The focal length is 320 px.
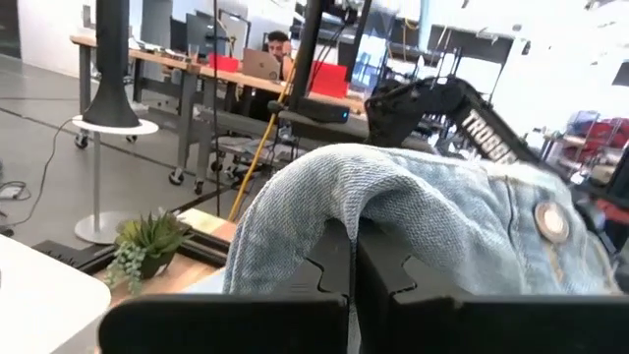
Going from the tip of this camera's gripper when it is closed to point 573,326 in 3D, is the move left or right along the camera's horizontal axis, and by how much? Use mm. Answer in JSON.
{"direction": "right", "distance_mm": 18}

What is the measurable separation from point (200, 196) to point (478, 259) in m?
2.722

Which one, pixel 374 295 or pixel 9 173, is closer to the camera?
pixel 374 295

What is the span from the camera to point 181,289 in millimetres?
558

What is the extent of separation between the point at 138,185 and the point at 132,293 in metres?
2.342

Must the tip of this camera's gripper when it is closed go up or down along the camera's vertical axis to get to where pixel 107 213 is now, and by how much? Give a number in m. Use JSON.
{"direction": "down", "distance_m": 0.202}

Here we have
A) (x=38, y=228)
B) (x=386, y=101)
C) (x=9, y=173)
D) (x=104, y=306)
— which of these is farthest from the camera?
(x=9, y=173)

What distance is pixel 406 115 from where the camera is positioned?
0.432 meters

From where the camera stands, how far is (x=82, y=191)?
2.276m

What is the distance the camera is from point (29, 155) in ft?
8.475

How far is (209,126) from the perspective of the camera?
8.805 ft

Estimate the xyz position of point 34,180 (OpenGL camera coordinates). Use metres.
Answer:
(-2.007, -0.002, -2.238)

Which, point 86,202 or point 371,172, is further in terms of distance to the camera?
point 86,202

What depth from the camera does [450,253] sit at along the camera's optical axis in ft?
0.341

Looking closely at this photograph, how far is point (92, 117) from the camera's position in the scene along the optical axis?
162.0 cm

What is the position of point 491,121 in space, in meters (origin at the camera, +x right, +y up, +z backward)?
(0.205, 0.069, -0.370)

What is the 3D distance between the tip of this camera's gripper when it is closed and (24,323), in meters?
0.293

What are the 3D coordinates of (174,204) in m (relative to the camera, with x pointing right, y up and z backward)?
(-1.081, -0.181, -2.404)

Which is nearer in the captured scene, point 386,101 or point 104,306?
point 104,306

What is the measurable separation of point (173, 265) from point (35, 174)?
248.0 centimetres

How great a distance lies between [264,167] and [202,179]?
603 mm

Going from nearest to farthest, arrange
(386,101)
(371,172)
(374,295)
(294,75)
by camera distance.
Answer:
(374,295) → (371,172) → (386,101) → (294,75)

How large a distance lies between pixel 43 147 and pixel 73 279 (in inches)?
134.97

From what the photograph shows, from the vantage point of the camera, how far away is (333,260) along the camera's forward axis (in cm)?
7.4

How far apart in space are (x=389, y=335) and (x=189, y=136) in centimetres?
299.7

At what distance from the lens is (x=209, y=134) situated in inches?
106.94

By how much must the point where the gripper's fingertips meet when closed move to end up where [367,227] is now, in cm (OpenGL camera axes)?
(0.5, 0.5, 1.5)
